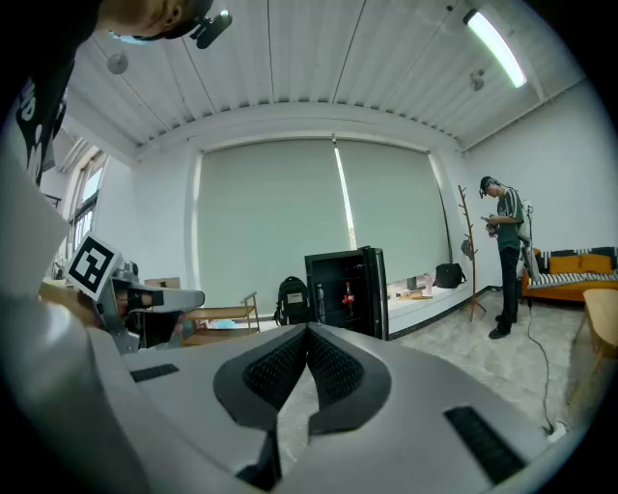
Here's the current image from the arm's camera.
Operator: How far back from the lens is point [323, 117], in metres?
Robot: approximately 1.42 m
Operator: From point [413, 327], how far is point [249, 188], in metres?
Robot: approximately 2.48 m
Operator: Depth estimate for point [269, 197], please. I need it in metres.
Robot: approximately 1.52 m
Operator: How far would I have to move to get from point [426, 295] to point [334, 240] in a straight line, in metres?
Robot: approximately 1.33 m
Operator: Tell me the distance between the camera and point [426, 295]. I need it in metres.
Robot: approximately 1.46 m
Operator: Tell me the distance between the camera and point [311, 209]. I need it in metres.
Robot: approximately 1.56 m
Operator: Let me know the depth of point [413, 327]. I need it in metres.
Robot: approximately 1.38 m
